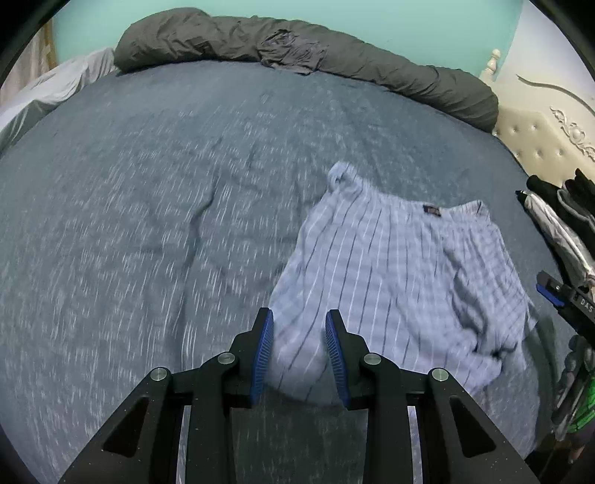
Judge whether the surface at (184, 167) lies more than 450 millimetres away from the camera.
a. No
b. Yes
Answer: a. No
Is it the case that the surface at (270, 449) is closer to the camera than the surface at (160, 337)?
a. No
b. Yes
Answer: b. Yes
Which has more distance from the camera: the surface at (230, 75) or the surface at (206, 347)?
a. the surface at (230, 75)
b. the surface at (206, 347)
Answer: a. the surface at (230, 75)
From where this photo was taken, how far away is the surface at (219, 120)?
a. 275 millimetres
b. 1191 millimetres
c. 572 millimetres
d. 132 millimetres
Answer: a. 275 millimetres
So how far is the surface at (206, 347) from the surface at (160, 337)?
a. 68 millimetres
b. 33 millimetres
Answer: b. 33 millimetres
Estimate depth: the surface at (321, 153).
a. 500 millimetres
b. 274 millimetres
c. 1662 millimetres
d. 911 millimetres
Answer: b. 274 millimetres
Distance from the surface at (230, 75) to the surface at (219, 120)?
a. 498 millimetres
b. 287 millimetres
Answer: b. 287 millimetres
